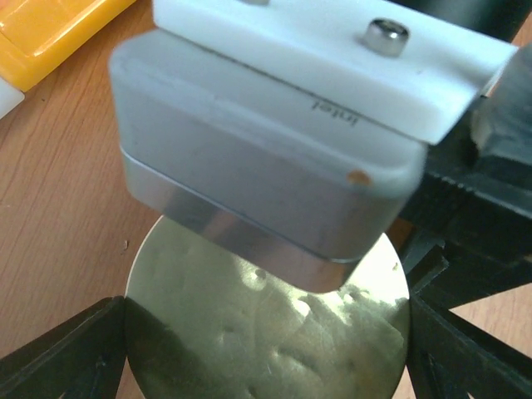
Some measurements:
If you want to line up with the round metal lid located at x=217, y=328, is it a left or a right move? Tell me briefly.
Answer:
Relative to my fingers, the round metal lid located at x=217, y=328 is on my left.
